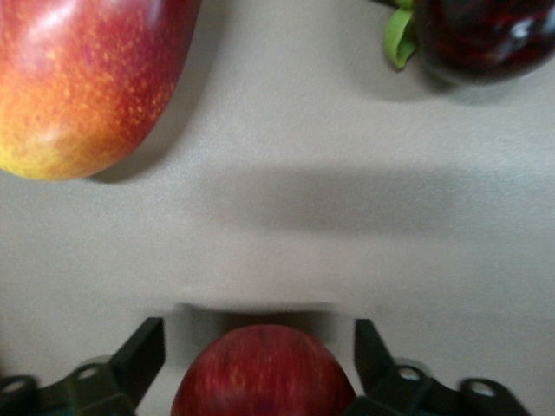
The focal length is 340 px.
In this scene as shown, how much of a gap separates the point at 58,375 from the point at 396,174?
198 mm

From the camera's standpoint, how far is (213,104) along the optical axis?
155mm

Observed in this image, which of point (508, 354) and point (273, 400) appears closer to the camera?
point (273, 400)

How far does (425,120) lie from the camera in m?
0.153

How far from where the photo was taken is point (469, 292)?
16.1 cm

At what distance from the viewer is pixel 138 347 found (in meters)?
0.125

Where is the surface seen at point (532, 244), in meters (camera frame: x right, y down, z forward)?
(0.119, 0.016, 0.158)

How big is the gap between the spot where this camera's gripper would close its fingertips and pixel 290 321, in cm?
1.7

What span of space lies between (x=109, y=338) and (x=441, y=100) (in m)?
0.198

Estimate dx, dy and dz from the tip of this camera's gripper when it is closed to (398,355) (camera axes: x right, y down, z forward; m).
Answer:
(0.069, 0.009, 0.001)

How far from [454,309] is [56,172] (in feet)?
0.599

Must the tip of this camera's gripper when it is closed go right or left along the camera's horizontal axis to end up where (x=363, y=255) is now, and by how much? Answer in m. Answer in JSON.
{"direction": "right", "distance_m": 0.050}

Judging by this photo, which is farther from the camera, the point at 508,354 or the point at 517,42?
the point at 508,354

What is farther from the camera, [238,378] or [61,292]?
[61,292]

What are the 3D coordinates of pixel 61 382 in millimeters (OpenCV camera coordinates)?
(-69, 54, 105)

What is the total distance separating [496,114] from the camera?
152 mm

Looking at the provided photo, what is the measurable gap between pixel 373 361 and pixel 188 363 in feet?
0.314

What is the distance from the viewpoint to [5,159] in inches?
4.65

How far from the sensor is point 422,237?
159mm

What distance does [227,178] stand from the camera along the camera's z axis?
0.520 feet

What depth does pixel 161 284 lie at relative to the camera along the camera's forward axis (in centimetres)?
16.5

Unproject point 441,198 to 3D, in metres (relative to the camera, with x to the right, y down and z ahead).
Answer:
(0.076, -0.006, 0.157)

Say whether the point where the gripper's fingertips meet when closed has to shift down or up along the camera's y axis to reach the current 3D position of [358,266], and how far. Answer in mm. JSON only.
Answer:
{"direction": "up", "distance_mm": 36}

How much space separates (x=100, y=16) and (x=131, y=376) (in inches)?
4.73

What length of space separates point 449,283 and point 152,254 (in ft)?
0.475
